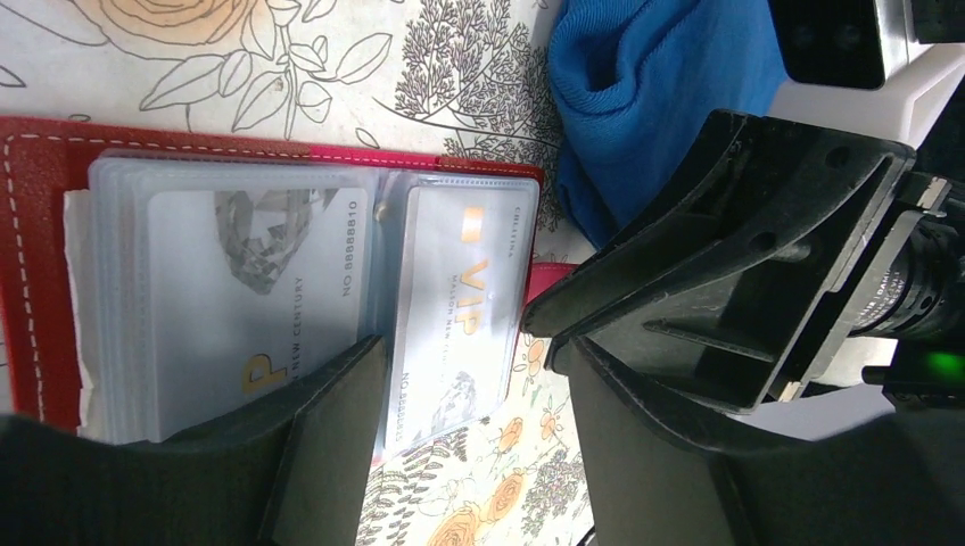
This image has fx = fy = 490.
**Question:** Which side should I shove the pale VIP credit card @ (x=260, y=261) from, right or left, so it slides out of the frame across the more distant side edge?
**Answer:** left

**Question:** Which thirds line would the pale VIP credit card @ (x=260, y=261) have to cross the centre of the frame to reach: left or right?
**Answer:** right

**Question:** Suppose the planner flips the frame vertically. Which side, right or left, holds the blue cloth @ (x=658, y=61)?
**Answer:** right

